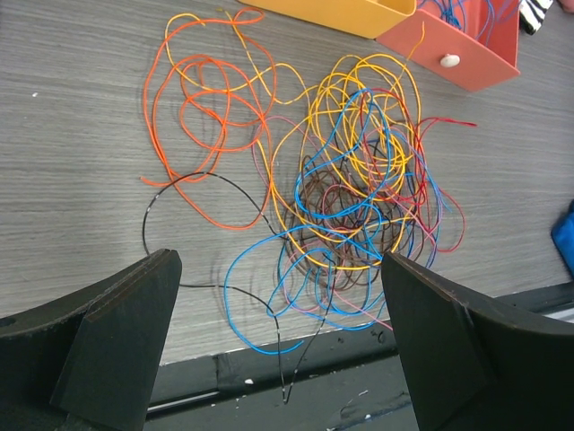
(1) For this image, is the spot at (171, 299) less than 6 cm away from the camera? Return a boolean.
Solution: false
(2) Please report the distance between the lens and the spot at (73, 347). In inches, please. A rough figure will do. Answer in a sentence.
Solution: The distance between the lens and the spot at (73, 347) is 3 in.
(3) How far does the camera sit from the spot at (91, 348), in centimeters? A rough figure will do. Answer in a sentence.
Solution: The spot at (91, 348) has a depth from the camera of 8 cm.
